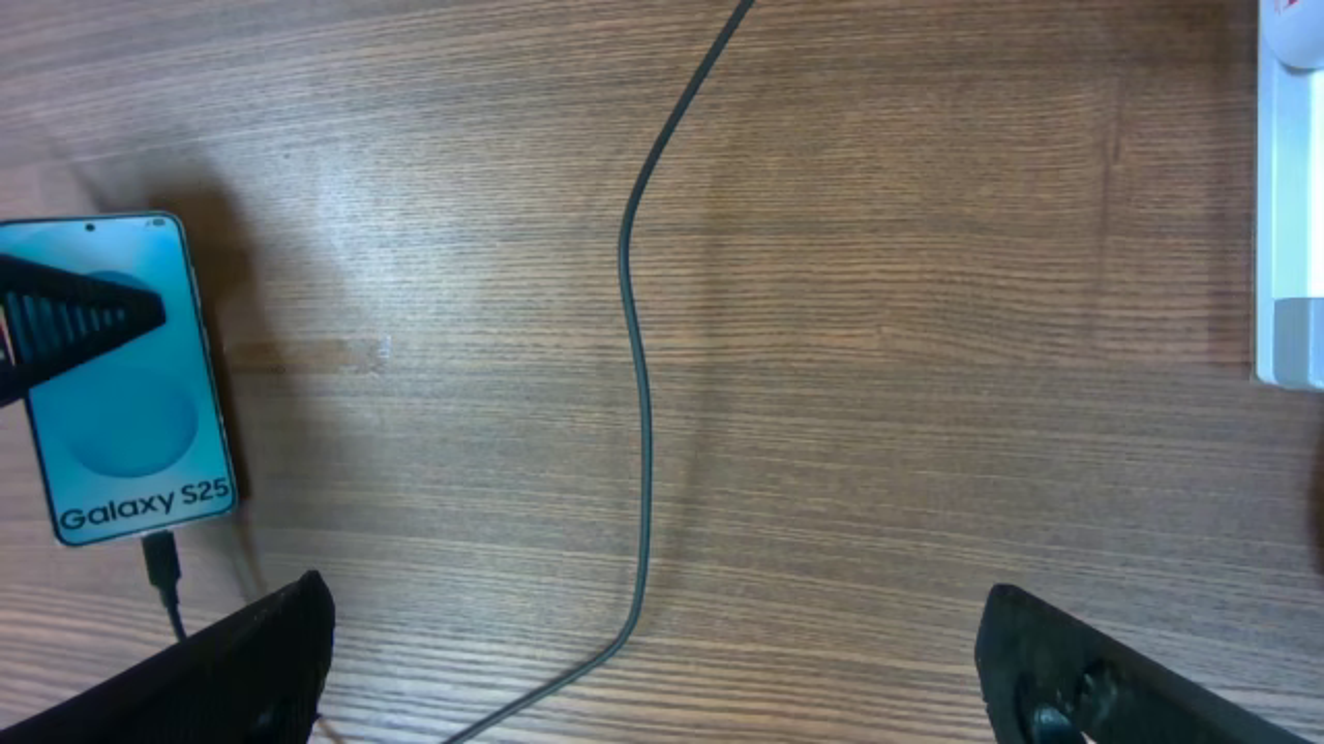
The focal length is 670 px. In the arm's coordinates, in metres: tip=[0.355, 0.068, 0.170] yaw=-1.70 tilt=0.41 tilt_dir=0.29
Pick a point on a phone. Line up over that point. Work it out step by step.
Phone: at (127, 424)
Spot straight below the gripper: (735, 433)
Offset right in the image ~ -0.264 m
Offset up in the image ~ -0.002 m
Image right, in the arm's axes = (cos(yaw), sin(yaw)) = (cos(-1.70), sin(-1.70)) = (-0.129, -0.992)
Image up, in the arm's axes = (-sin(yaw), cos(yaw)) = (0.992, -0.129)
Move = offset right * image right + offset up * image up = -0.264 * (-0.129, -0.992) + (-0.002) * (0.992, -0.129) = (0.032, 0.262) m
Target = tip + move = (0.355, 0.068) + (0.032, 0.262) = (0.387, 0.330) m
Length of the move = sqrt(0.032**2 + 0.262**2) = 0.264 m
Lined up before the move (within 0.02 m)? 0.264 >= 0.02, so no
